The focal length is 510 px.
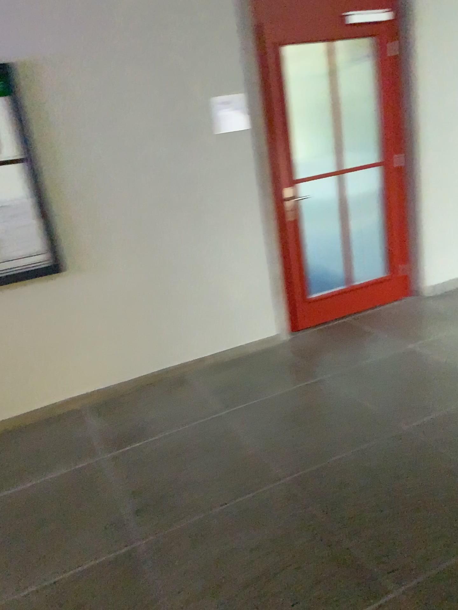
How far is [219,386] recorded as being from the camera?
3.18 m

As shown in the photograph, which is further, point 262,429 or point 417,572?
point 262,429

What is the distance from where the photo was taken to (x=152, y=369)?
3.37 m

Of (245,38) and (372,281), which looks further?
(372,281)

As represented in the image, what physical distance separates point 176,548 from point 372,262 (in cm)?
300

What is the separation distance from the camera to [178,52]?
9.84ft

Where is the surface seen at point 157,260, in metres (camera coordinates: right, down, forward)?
(-0.45, -0.25, 3.22)

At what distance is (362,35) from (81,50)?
1.91m

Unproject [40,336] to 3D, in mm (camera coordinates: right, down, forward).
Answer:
(-1118, 225, 3021)

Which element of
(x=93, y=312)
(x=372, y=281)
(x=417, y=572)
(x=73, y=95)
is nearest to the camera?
(x=417, y=572)

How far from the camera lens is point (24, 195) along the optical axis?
281cm

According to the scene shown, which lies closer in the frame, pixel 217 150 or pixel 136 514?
pixel 136 514

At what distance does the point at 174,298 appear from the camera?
10.9 feet

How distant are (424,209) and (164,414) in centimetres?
253

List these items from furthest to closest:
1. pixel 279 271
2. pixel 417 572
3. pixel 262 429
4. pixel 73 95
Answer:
pixel 279 271 → pixel 73 95 → pixel 262 429 → pixel 417 572

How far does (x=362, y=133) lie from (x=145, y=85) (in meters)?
1.70

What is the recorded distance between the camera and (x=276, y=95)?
3287 millimetres

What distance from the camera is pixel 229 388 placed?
313 cm

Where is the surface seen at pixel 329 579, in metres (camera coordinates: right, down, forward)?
(0.34, 0.95, 1.71)

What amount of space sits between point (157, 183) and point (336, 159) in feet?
4.51

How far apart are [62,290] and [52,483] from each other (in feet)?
3.65

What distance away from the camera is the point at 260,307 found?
11.9 feet

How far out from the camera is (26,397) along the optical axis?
3059 mm
